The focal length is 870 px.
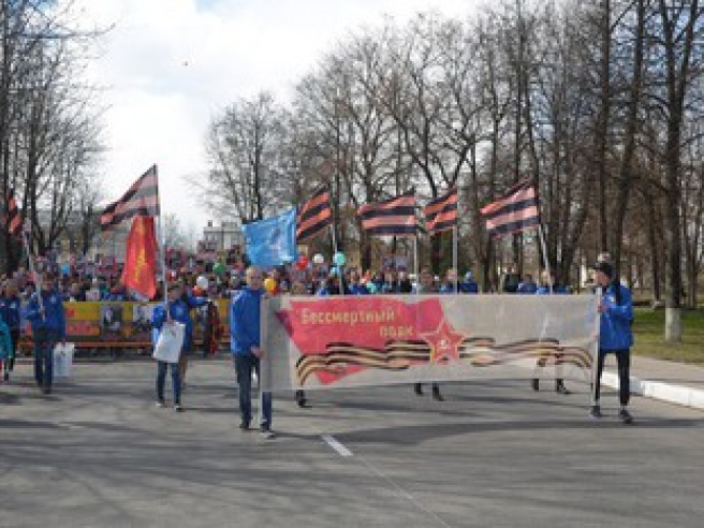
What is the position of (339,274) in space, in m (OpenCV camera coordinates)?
(-0.24, 0.20, 16.98)

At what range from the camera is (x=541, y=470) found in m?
7.98

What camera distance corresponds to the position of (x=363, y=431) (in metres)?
10.2

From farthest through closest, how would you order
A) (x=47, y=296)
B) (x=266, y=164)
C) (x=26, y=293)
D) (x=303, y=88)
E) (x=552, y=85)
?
1. (x=266, y=164)
2. (x=303, y=88)
3. (x=552, y=85)
4. (x=26, y=293)
5. (x=47, y=296)

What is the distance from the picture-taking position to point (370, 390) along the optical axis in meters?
14.5

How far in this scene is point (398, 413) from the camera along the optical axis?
11.7 metres

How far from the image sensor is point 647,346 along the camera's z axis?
2222cm

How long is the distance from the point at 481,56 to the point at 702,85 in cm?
1910

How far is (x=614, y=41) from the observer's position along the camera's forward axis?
76.8 feet

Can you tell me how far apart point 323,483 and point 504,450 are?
2.38 metres

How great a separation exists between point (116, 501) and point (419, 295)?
5.66 m

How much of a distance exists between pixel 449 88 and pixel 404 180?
18.9ft

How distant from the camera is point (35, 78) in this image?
84.1 feet

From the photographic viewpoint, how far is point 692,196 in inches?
2045

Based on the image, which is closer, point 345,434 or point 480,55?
point 345,434

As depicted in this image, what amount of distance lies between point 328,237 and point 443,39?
2389cm

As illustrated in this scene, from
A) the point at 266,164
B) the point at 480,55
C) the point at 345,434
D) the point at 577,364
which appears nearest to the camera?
the point at 345,434

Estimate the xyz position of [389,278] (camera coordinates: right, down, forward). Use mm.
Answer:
(1182, 463, 27763)

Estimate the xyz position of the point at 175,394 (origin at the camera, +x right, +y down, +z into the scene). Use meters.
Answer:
(-2.46, 1.81, 12.02)

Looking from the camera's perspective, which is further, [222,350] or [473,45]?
[473,45]

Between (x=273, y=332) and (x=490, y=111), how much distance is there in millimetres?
33108

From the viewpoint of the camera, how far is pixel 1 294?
15.8 meters

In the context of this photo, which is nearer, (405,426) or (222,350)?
(405,426)
